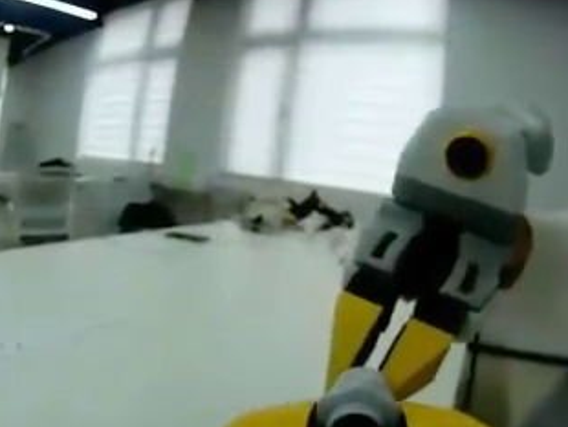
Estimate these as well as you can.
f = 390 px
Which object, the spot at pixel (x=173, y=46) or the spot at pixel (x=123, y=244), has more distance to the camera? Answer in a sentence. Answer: The spot at pixel (x=173, y=46) sits farther back.
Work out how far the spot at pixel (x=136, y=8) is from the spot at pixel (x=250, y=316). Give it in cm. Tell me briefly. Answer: Around 391 cm.
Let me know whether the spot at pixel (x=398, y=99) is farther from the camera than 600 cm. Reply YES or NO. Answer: NO
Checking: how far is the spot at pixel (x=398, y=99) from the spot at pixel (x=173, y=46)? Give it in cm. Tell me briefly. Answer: Close to 213 cm.
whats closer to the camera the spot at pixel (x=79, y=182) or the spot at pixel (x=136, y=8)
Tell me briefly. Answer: The spot at pixel (x=79, y=182).
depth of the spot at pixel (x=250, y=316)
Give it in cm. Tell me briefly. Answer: About 77 cm.
